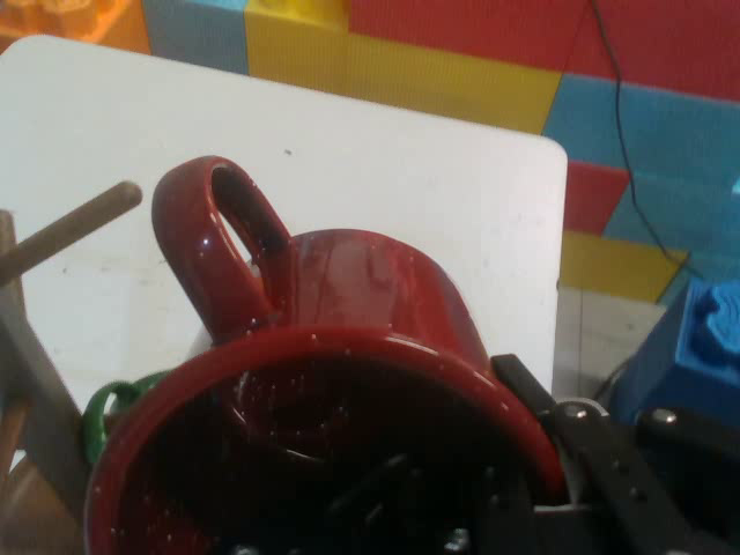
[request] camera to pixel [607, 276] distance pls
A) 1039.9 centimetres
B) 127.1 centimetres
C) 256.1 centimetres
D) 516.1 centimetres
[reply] B
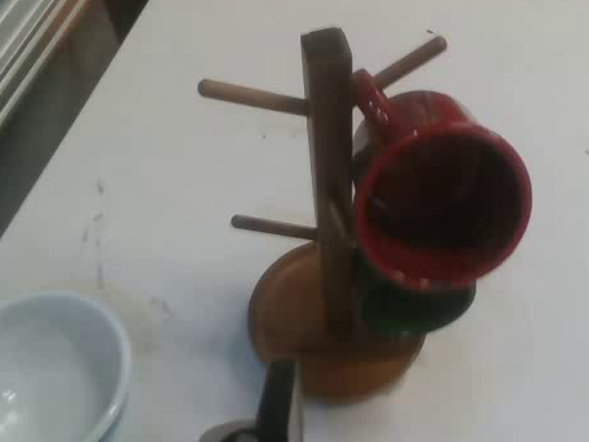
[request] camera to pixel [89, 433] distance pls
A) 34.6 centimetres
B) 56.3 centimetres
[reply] B
